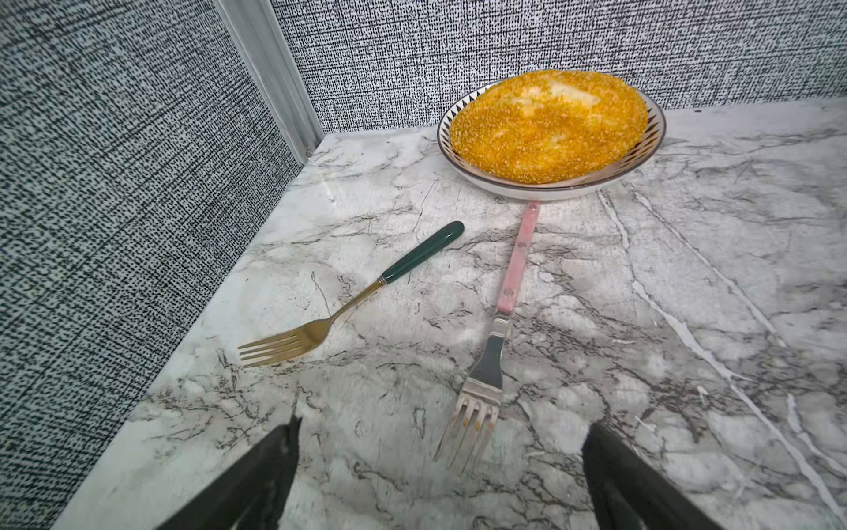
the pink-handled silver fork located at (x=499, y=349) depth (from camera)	7in
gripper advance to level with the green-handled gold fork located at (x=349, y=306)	5in
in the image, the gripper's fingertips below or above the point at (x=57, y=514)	above
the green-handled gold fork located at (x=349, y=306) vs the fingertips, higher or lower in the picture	higher
